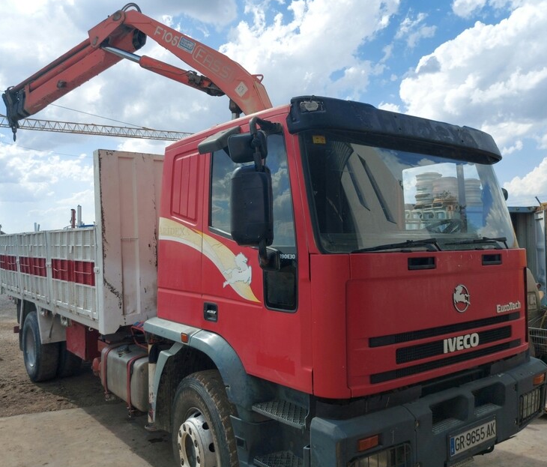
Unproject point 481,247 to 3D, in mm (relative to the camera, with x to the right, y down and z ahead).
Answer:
(1378, 94, 3327)

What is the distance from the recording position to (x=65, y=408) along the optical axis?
622 centimetres

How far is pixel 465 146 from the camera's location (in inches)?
139

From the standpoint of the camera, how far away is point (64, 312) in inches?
232

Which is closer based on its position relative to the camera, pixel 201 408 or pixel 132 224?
pixel 201 408

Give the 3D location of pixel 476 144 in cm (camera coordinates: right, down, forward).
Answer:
(146, -64, 362)

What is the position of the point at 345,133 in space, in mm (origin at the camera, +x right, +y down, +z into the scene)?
(415, -571, 2888)

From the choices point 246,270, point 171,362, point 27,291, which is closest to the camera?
point 246,270

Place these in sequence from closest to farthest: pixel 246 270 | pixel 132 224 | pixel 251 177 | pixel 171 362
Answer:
pixel 251 177, pixel 246 270, pixel 171 362, pixel 132 224

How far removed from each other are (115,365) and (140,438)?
2.83 feet

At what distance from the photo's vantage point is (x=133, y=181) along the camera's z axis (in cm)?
489

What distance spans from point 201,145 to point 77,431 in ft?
12.5

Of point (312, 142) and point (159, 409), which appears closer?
point (312, 142)

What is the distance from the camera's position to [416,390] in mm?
2896

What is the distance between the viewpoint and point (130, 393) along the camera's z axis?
4571 mm

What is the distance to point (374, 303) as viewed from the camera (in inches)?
105

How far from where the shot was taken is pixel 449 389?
3.10 metres

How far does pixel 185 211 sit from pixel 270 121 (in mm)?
1180

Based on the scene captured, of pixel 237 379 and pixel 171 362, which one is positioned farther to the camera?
pixel 171 362

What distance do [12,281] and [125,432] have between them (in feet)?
13.9

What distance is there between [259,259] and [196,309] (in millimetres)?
1022

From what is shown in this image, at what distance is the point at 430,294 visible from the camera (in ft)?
9.58

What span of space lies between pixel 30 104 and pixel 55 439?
5.41 meters
